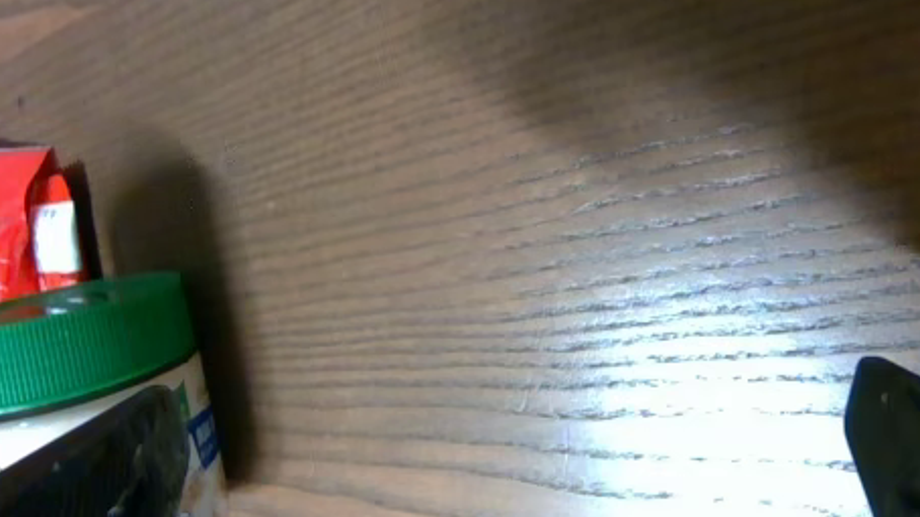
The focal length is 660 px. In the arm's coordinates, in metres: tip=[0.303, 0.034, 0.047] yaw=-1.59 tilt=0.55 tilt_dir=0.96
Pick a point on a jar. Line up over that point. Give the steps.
Jar: pixel (43, 357)
Going straight down, the gripper lands at: (621, 313)
Error right in the image ≈ -0.137 m
Error up in the image ≈ -0.019 m
Image right, in the arm's axes = (cos(yaw), sin(yaw)) = (cos(-1.59), sin(-1.59)) = (-0.019, -1.000)
Image up, in the arm's axes = (-sin(yaw), cos(yaw)) = (1.000, -0.019)
Move = error right · image right + error up · image up = -0.137 · (-0.019, -1.000) + (-0.019) · (1.000, -0.019) = (-0.016, 0.137) m
Goal = tip + move = (0.303, 0.034) + (-0.016, 0.137) = (0.287, 0.171) m
Distance to move = √((-0.016)² + 0.137²) = 0.138 m
Lined up to begin with (within 0.02 m)? 0.138 ≥ 0.02, so no
